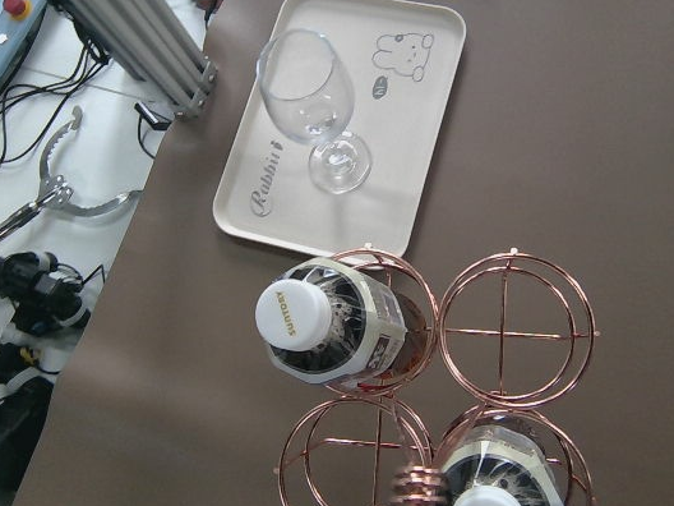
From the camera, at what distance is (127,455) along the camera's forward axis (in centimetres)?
60.9

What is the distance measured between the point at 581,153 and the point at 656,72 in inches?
4.70

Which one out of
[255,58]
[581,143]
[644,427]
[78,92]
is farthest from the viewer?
[78,92]

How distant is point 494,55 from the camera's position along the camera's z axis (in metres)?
0.64

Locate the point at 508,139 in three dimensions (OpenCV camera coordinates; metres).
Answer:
(0.180, -0.118, 0.614)

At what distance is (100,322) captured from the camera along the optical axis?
0.65 m

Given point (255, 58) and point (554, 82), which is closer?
point (554, 82)

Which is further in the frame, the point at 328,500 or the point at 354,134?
the point at 354,134

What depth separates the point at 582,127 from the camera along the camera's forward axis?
60.2cm

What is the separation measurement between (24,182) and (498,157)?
644 millimetres

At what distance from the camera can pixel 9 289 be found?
2.292ft

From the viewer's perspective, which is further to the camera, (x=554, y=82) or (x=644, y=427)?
(x=554, y=82)

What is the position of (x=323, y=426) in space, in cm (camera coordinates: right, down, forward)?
(-1.3, 16.9, 58.1)

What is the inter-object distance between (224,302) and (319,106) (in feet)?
0.82

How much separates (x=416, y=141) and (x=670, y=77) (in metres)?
0.27

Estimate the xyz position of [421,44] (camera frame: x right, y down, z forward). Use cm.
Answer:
(9.5, -23.3, 65.8)

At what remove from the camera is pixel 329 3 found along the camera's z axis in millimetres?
693

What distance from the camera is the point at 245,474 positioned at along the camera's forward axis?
583 millimetres

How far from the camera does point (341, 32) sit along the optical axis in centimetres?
68.1

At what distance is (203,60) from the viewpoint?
2.194ft

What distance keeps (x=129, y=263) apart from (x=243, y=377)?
0.598 feet

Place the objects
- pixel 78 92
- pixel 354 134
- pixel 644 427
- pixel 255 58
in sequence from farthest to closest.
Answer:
pixel 78 92 → pixel 255 58 → pixel 354 134 → pixel 644 427

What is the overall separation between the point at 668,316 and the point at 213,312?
447 millimetres
